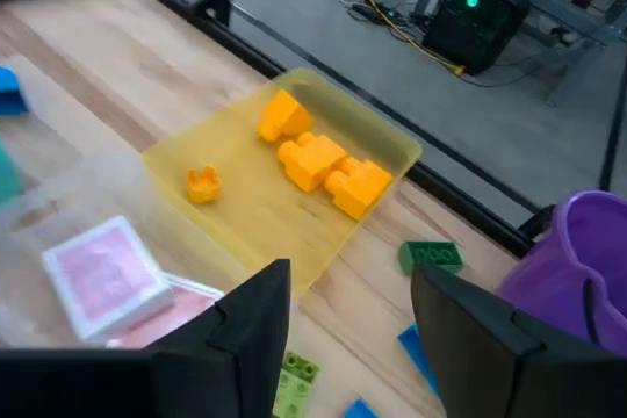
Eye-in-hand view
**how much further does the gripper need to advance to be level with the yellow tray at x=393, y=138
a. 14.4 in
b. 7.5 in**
a.

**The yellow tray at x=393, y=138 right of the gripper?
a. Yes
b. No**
a.

